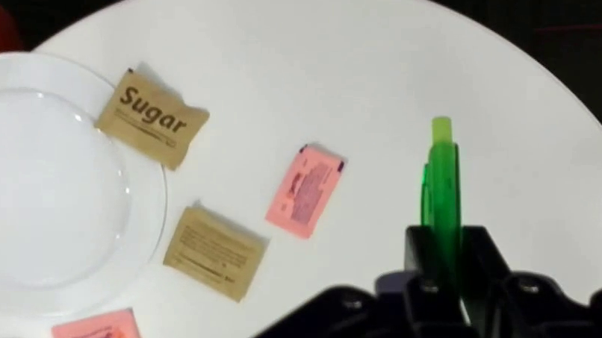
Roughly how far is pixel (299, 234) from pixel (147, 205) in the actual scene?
about 10.9 cm

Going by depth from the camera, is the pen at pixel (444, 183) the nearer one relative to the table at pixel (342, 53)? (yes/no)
yes

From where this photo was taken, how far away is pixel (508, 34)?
about 105.5 cm

